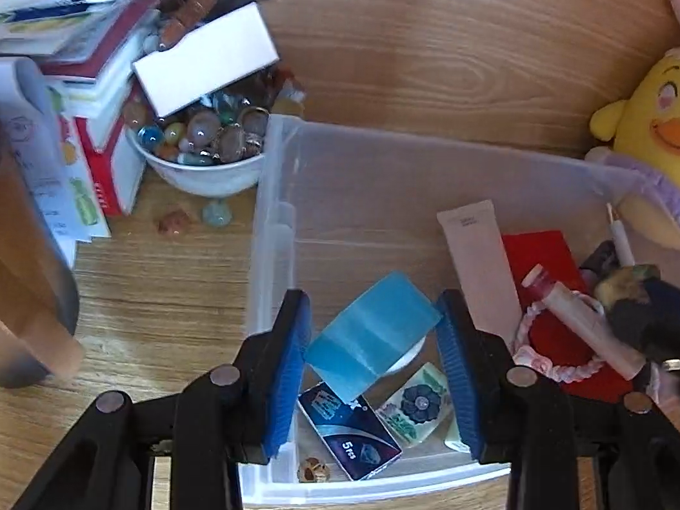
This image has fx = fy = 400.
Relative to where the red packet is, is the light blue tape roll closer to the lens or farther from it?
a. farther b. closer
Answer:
b
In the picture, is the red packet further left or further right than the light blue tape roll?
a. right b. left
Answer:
a
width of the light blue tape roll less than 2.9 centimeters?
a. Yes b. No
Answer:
a
